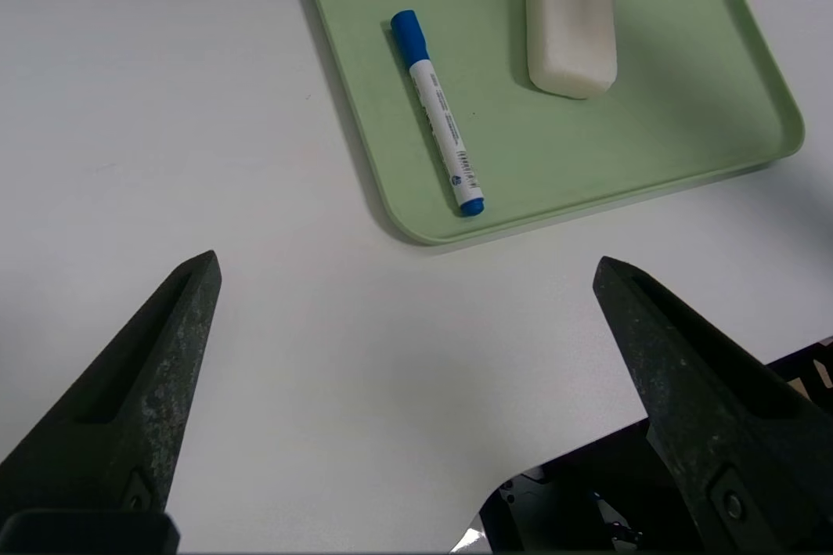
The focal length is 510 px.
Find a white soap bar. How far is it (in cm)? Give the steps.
Pixel: (571, 24)
Edges: (528, 49), (615, 49)
Apparent span = 615 - 528 = 87 px
Real span ≈ 6.3 cm
Distance from the camera = focal length · real span / apparent span = 510 · 6.3 / 87 = 36.9 cm
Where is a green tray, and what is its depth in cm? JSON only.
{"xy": [696, 118], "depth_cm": 39.8}
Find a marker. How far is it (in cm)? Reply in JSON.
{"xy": [407, 32], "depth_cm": 33.1}
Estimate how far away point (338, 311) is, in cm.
29.2
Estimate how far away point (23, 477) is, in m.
0.065
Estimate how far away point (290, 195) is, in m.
0.302
